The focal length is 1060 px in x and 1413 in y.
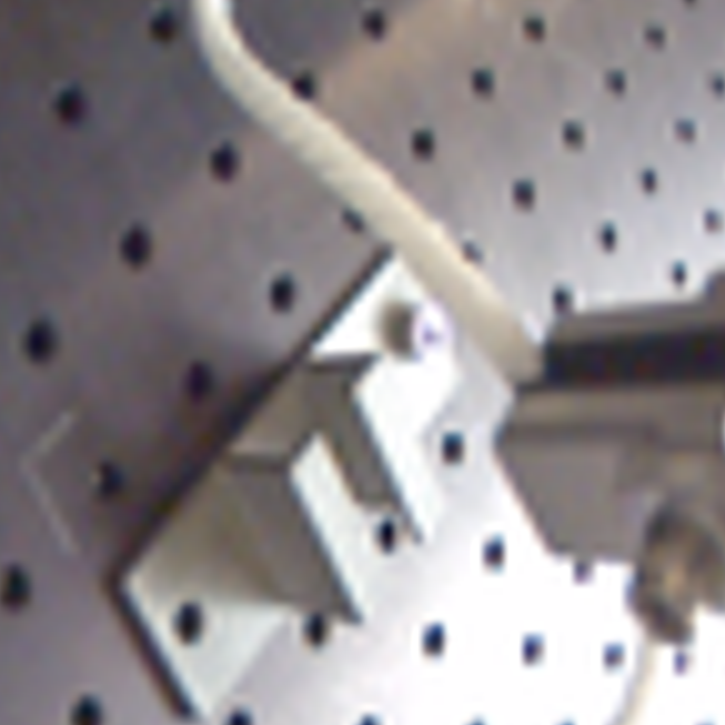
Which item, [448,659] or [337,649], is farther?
[448,659]

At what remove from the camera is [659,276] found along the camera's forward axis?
306mm

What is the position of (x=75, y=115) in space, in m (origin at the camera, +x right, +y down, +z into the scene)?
(-0.055, -0.036, 0.199)

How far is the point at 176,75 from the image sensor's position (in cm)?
20.7

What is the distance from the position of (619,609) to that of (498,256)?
8.7cm

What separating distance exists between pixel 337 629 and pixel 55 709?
6.6 cm

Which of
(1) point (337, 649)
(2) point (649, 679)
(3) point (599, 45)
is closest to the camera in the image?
(2) point (649, 679)

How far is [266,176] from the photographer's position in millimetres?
220

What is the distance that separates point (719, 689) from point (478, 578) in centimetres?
11.9

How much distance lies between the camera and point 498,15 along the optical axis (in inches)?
10.44

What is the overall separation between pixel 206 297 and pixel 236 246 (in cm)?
1.1

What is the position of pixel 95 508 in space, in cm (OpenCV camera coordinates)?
(-5.0, 2.1, 19.5)

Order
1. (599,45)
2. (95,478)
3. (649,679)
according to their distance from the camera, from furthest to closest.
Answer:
(599,45) > (95,478) > (649,679)

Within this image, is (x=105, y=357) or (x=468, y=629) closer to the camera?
(x=105, y=357)

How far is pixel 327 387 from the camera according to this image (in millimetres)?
210

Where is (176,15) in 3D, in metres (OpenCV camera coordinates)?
(-0.037, -0.053, 0.209)

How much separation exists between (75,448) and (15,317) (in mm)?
22

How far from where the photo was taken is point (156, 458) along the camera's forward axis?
20.3cm

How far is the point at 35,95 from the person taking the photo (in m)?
0.19

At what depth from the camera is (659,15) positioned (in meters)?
0.31

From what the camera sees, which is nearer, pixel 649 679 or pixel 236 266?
pixel 649 679

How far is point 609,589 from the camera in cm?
28.8
